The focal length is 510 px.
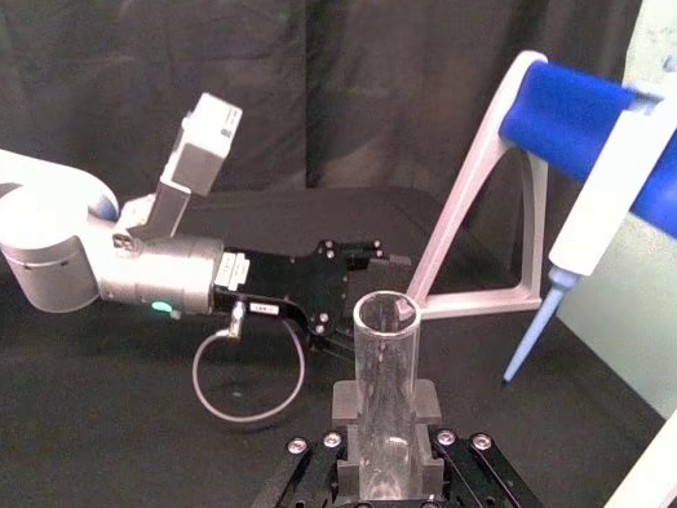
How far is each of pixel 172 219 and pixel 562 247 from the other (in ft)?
0.817

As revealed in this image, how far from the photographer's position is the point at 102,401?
41.7cm

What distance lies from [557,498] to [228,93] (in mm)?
610

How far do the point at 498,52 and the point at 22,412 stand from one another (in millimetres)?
741

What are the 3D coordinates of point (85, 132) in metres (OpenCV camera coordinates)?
(-0.350, -0.168, 0.698)

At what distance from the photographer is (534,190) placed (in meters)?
0.499

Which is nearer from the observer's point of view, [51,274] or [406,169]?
[51,274]

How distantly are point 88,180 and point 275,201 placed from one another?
15.55 inches

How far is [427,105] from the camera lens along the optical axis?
79.3 centimetres

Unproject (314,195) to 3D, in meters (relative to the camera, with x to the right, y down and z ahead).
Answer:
(-0.037, -0.092, 0.802)

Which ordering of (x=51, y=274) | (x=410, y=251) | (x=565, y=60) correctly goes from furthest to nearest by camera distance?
(x=565, y=60), (x=410, y=251), (x=51, y=274)

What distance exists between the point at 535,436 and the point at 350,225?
383mm

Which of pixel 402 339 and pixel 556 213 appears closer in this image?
pixel 402 339

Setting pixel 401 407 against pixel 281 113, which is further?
pixel 281 113

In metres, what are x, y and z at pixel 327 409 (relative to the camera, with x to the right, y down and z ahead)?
(-0.009, 0.128, 0.425)

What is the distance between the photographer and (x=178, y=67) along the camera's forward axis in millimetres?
675

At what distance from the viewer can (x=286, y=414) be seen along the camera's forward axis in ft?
1.371

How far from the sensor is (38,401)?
1.354ft

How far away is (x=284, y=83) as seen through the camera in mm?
718

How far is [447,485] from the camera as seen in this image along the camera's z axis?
13.8 centimetres

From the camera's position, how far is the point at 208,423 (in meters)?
0.404

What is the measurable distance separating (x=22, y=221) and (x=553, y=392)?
0.453m

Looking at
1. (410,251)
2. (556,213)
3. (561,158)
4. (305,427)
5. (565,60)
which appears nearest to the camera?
(561,158)
